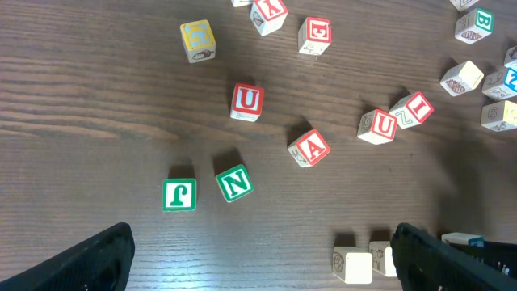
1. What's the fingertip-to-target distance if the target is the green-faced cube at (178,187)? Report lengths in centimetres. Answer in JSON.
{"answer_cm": 17.2}
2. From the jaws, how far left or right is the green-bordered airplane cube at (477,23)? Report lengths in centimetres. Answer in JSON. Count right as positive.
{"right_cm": 29.3}
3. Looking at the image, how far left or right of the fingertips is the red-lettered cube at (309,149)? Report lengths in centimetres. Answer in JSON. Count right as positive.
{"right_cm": 5.3}
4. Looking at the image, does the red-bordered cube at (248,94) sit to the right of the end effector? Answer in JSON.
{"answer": false}
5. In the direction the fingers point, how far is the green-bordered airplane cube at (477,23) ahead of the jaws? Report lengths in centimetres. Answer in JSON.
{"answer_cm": 31.8}
